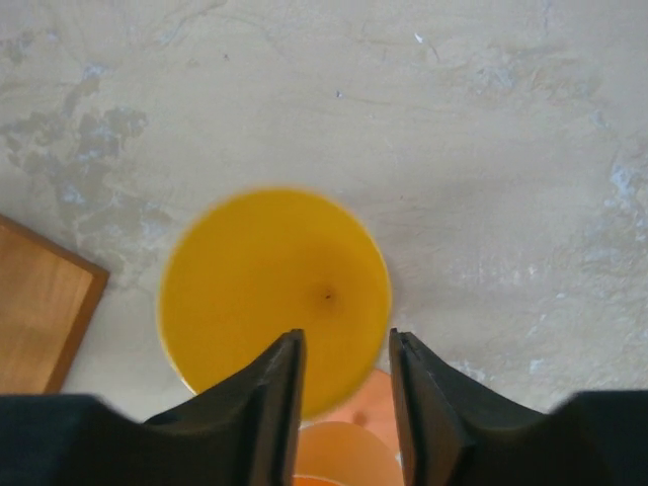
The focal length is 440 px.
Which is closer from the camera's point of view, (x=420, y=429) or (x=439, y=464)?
(x=439, y=464)

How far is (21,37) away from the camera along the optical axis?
0.378 m

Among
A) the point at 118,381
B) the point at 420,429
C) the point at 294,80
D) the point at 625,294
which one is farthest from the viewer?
the point at 118,381

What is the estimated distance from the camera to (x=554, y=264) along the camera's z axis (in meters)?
0.292

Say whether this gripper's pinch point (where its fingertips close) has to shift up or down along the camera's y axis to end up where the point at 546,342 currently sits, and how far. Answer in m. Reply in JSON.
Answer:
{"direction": "down", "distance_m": 0.041}

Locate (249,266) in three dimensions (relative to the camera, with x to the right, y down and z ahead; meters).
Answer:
(-0.033, 0.011, 0.202)

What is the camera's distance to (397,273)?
1.031 feet

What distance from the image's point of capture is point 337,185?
1.061ft

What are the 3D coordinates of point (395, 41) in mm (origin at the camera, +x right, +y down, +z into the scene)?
(52, -146, 316)

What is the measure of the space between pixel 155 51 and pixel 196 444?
1.213 ft

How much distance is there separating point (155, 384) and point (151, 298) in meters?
0.068

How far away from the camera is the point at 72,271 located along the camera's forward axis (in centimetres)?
34.4

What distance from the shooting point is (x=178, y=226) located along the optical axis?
0.349 meters

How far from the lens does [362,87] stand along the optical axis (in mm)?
320

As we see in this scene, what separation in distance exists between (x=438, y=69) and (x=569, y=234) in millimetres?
148

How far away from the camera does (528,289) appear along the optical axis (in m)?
0.295

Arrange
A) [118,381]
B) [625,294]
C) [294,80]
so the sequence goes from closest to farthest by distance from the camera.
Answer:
[625,294], [294,80], [118,381]

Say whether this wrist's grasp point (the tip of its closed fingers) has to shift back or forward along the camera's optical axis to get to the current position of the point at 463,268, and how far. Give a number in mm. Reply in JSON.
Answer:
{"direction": "forward", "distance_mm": 157}

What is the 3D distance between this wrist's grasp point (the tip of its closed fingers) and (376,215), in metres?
0.179

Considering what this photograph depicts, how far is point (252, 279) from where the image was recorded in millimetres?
204

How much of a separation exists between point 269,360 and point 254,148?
252 mm

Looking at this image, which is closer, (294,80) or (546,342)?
(546,342)

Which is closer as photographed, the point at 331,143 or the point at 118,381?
the point at 331,143

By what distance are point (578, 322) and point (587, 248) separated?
0.168 feet

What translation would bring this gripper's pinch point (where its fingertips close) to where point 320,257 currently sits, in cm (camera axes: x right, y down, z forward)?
(-1.0, -2.1, 5.7)

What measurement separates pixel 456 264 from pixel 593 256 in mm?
93

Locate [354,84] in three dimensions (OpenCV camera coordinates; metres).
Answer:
(0.023, -0.116, 0.322)
